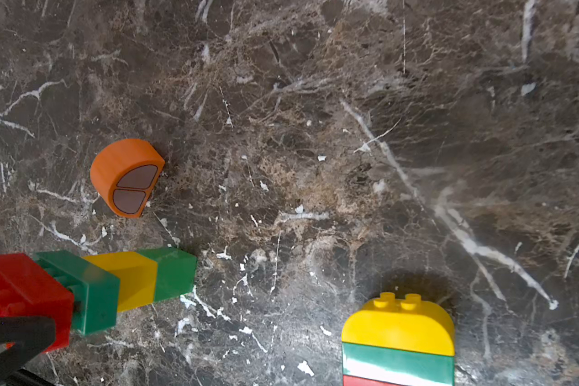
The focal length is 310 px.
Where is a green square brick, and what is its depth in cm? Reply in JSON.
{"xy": [92, 285], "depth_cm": 18.7}
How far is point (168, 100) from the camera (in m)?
0.278
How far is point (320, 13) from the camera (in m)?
0.213
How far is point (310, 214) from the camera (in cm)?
22.6
